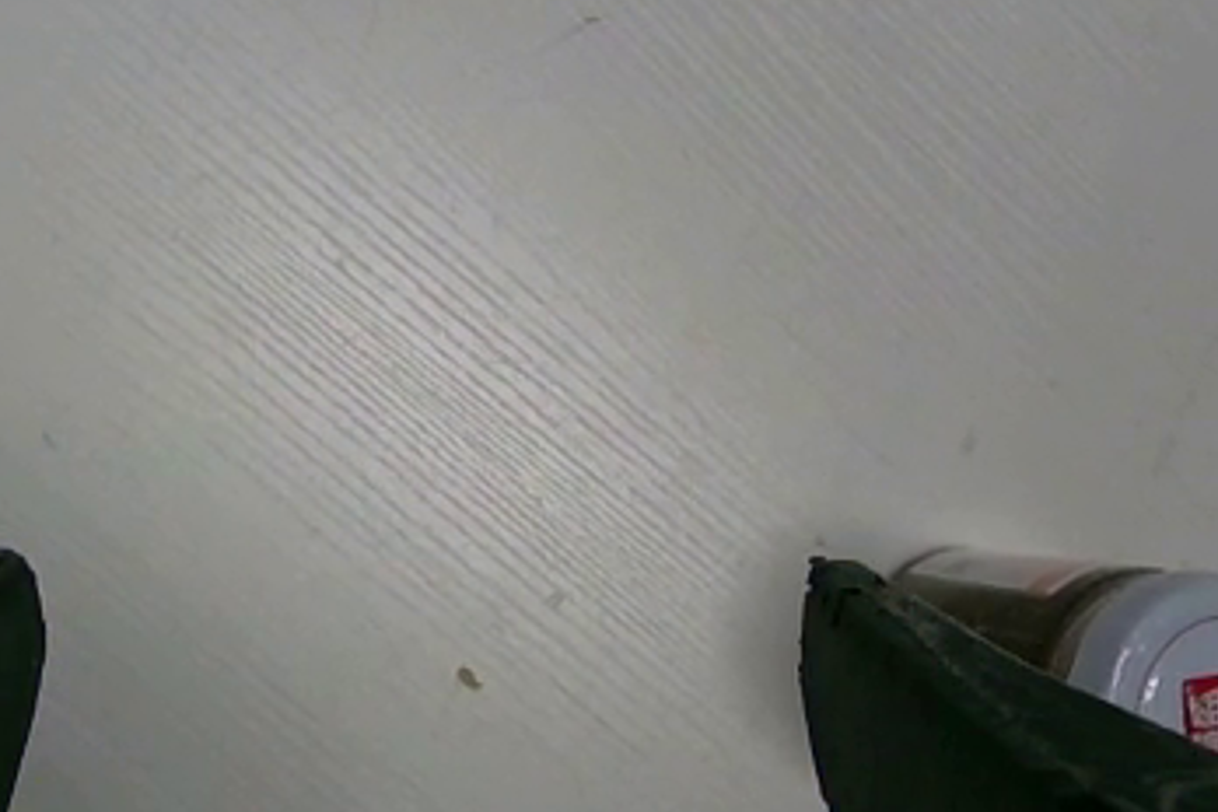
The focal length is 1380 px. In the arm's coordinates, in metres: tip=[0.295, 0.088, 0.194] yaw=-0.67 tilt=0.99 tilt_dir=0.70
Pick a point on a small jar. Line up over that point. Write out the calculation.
Small jar: pixel (1156, 659)
Going straight down, the gripper lands at: (221, 558)
Offset right in the image ≈ 0.177 m
Offset up in the image ≈ -0.019 m
Image right, in the arm's axes = (cos(yaw), sin(yaw)) = (cos(-0.67), sin(-0.67)) = (0.784, -0.621)
Image up, in the arm's axes = (-sin(yaw), cos(yaw)) = (0.621, 0.784)
Move = offset right × image right + offset up × image up = 0.177 × (0.784, -0.621) + (-0.019) × (0.621, 0.784) = (0.127, -0.125) m
New position = tip + move = (0.295, 0.088) + (0.127, -0.125) = (0.422, -0.037) m
Length of the move = √(0.127² + (-0.125)²) = 0.178 m
Already lined up (within 0.02 m)? 0.178 ≥ 0.02, so no
